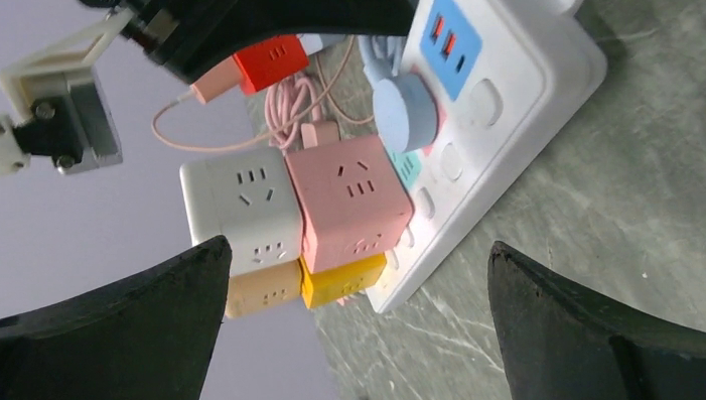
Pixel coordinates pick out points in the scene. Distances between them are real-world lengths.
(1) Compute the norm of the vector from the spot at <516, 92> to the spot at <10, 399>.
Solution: The straight-line distance between the spot at <516, 92> and the spot at <10, 399> is 15.1 cm.
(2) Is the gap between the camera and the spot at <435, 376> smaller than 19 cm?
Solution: No.
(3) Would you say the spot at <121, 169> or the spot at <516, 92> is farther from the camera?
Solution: Of the spot at <121, 169> and the spot at <516, 92>, the one with the larger depth is the spot at <121, 169>.
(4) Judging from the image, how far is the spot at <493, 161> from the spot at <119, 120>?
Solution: A straight line from the spot at <493, 161> to the spot at <119, 120> would be 75.8 cm long.
